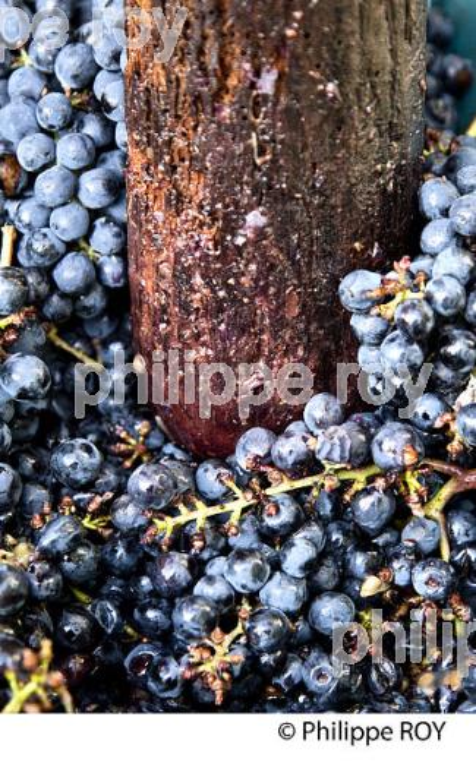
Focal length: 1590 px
### how far away is the green grape stem at 258,498 from the single round grape at 397,447
Straight line: 4.3 cm.

### What's the camera depth reading for the green grape stem at 258,498?
Estimated at 44.9 cm.

### Straight-line distance, the spot at pixel 320,201 to the spot at pixel 429,511?
Somewhere around 9.3 cm.

### What's the camera's distance to the spot at pixel 180,308?
It's roughly 47.0 cm from the lens.

### How much distance separates the camera from the single round grape at 397,447?
Roughly 43.7 cm from the viewpoint.

### The spot at pixel 320,201 — depth?
44.6 cm.

### Measure how far the spot at pixel 180,308 and the spot at pixel 220,204 are from each other.
About 3.9 cm.

